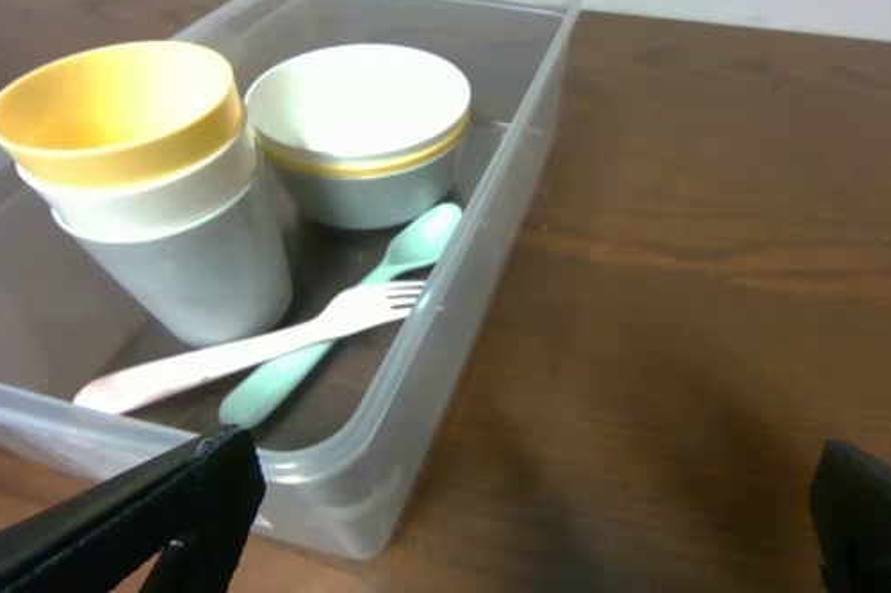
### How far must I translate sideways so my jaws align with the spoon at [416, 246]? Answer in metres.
0.061 to the left

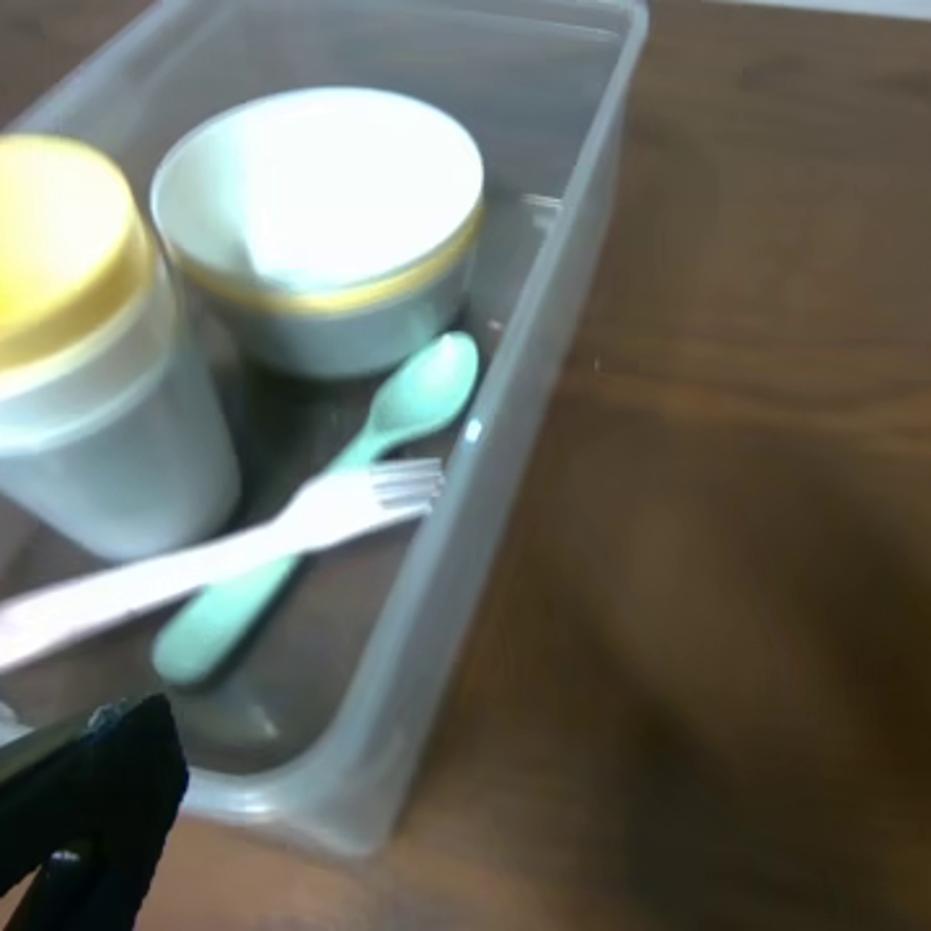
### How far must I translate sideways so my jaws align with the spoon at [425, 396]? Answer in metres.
0.055 to the left

